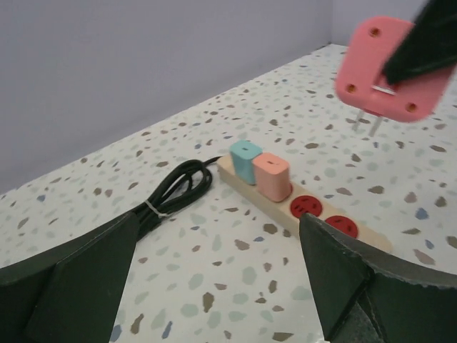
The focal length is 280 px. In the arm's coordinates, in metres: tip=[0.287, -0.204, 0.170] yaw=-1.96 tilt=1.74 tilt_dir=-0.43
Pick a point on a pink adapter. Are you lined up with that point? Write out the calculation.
Pink adapter: at (408, 101)
Going straight down, the gripper lands at: (256, 341)
Offset right in the picture ~ 0.128 m
Offset up in the picture ~ 0.067 m
Picture right, in the arm's axes = (cos(yaw), sin(yaw)) = (cos(-1.96), sin(-1.96)) = (-0.379, -0.925)
Picture up, in the arm's axes = (-sin(yaw), cos(yaw)) = (0.925, -0.379)
Move = offset right * picture right + offset up * picture up = 0.128 * (-0.379, -0.925) + 0.067 * (0.925, -0.379) = (0.013, -0.144) m
Target = tip + move = (0.287, -0.204) + (0.013, -0.144) = (0.300, -0.348) m
Length of the move = sqrt(0.013**2 + (-0.144)**2) = 0.145 m
Lined up (within 0.02 m)? 0.145 >= 0.02, so no
